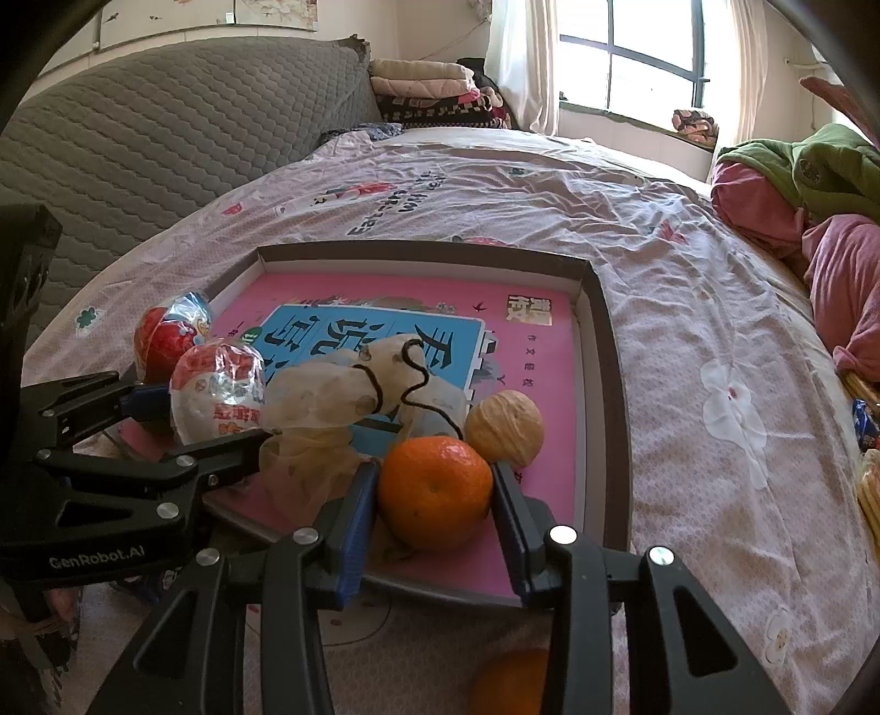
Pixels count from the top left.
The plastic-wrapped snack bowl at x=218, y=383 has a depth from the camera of 128 mm.
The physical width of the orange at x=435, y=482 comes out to 36 mm.
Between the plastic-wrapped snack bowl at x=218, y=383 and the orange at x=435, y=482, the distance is 106 mm.
